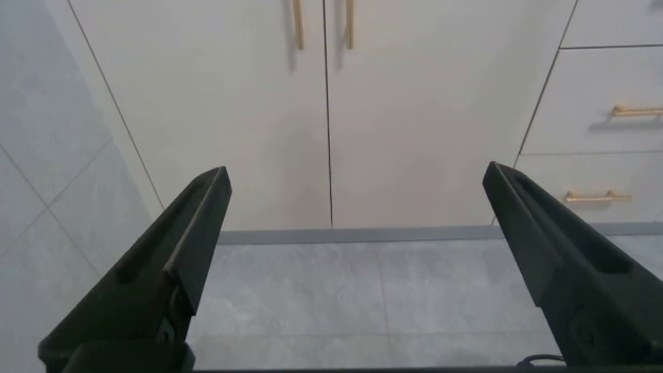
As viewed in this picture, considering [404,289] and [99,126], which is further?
[404,289]

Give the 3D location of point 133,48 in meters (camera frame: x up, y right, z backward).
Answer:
(0.237, -0.340, -0.592)

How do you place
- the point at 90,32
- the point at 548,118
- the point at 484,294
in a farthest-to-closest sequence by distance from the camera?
the point at 484,294
the point at 548,118
the point at 90,32

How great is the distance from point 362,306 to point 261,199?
365 millimetres

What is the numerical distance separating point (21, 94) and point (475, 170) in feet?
2.716

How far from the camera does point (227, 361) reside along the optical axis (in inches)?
30.11

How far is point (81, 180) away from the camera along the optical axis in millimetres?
606

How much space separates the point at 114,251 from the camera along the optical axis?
68.5 centimetres

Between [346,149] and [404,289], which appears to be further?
[404,289]

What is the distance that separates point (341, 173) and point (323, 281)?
317mm

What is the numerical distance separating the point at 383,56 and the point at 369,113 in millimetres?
115

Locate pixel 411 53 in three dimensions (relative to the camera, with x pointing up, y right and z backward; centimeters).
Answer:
(23.4, 13.9, -61.0)

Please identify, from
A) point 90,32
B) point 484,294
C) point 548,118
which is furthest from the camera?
point 484,294

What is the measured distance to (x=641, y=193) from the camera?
85.5 cm

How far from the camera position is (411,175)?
2.599 feet

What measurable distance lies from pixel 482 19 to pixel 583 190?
535mm

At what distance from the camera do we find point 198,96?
652 millimetres

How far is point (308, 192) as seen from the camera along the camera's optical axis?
0.820 metres

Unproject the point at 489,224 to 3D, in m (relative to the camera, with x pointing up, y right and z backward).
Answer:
(-0.100, 0.418, -0.911)

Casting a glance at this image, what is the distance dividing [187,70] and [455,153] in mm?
559

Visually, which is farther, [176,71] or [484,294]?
[484,294]

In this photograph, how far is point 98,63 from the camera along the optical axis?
23.79 inches

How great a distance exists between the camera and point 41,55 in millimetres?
533
